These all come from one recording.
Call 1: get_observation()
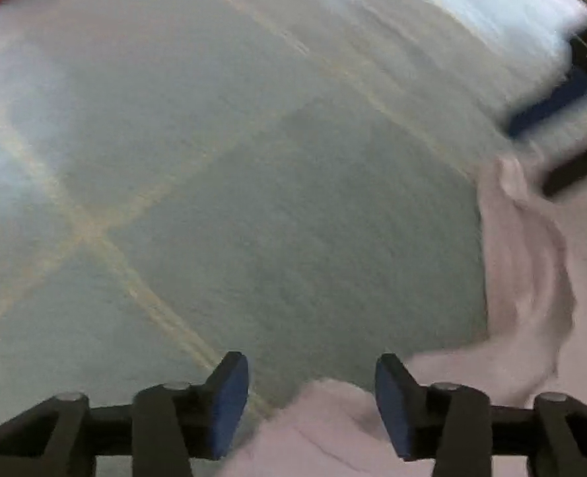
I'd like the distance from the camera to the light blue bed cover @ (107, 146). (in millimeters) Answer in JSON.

{"answer_mm": 233}

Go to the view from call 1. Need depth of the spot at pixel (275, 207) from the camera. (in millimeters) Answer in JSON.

{"answer_mm": 232}

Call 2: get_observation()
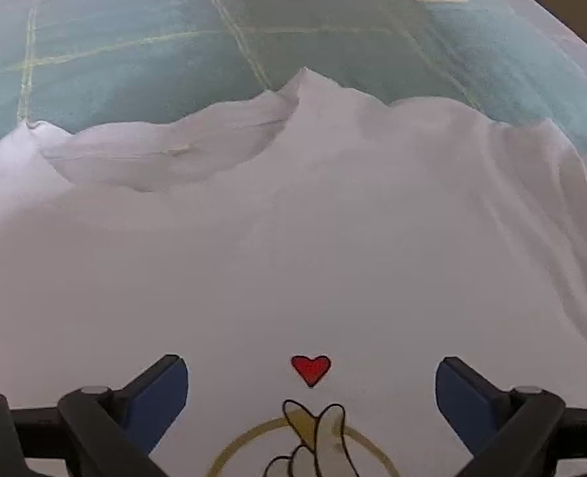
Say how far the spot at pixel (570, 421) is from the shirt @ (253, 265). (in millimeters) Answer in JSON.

{"answer_mm": 158}

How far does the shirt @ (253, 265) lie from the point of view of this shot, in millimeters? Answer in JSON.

{"answer_mm": 221}

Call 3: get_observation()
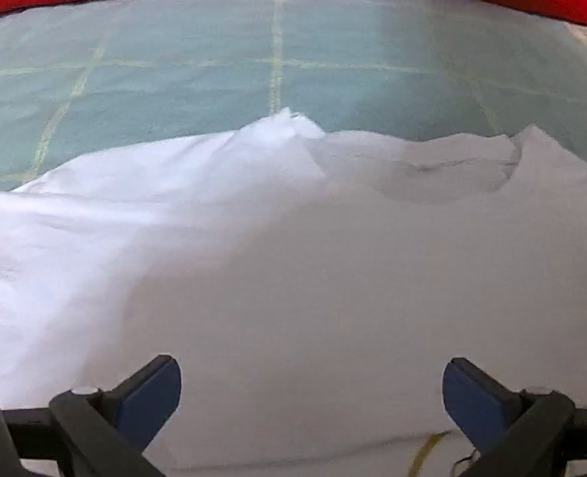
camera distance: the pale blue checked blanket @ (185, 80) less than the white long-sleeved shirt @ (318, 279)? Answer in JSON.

{"answer": false}

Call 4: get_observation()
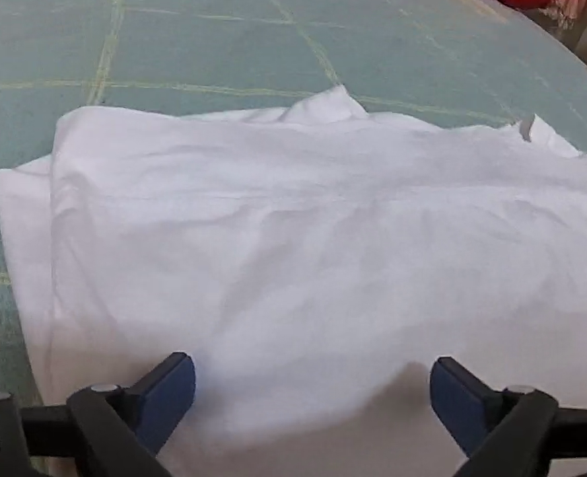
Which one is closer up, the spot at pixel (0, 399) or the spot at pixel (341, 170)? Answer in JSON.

{"answer": "spot at pixel (0, 399)"}

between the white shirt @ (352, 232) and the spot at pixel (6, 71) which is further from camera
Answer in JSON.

{"answer": "spot at pixel (6, 71)"}

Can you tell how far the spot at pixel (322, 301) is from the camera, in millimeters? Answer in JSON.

{"answer_mm": 176}

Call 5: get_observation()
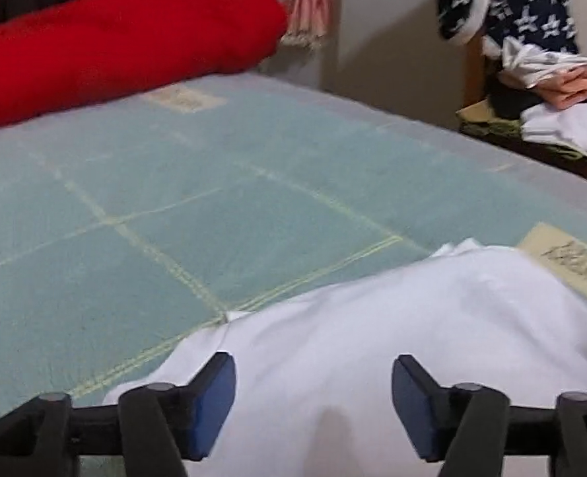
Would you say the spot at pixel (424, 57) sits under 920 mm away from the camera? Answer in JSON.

{"answer": false}

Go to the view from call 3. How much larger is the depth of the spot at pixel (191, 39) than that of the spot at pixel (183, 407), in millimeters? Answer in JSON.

{"answer_mm": 214}

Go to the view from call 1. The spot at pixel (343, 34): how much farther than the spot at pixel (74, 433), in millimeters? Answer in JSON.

{"answer_mm": 243}

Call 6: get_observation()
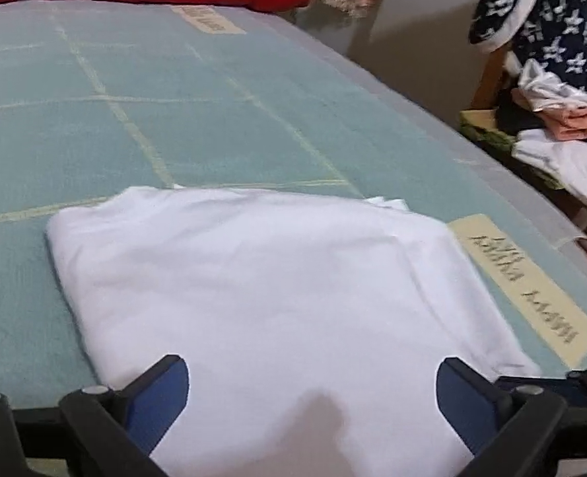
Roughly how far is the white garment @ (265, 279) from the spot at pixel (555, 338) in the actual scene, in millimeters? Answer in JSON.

{"answer_mm": 230}

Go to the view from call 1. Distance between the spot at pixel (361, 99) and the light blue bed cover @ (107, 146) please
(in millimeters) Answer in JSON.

{"answer_mm": 150}

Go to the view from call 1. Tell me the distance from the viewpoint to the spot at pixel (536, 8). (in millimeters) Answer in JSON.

{"answer_mm": 447}

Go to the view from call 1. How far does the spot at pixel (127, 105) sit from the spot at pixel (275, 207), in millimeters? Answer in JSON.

{"answer_mm": 101}

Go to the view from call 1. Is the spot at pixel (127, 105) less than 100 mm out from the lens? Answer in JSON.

{"answer": false}

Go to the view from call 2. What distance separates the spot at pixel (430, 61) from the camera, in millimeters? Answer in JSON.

{"answer_mm": 377}

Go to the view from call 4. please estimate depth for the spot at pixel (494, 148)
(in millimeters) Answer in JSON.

{"answer_mm": 285}

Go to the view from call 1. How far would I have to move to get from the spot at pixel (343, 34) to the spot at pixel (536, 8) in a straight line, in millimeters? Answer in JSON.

{"answer_mm": 281}

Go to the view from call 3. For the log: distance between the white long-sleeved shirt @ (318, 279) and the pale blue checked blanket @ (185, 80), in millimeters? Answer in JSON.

{"answer_mm": 208}

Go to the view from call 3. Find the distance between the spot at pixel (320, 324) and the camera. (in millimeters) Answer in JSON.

{"answer_mm": 215}

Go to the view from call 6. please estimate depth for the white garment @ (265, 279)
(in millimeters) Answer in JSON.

{"answer_mm": 254}

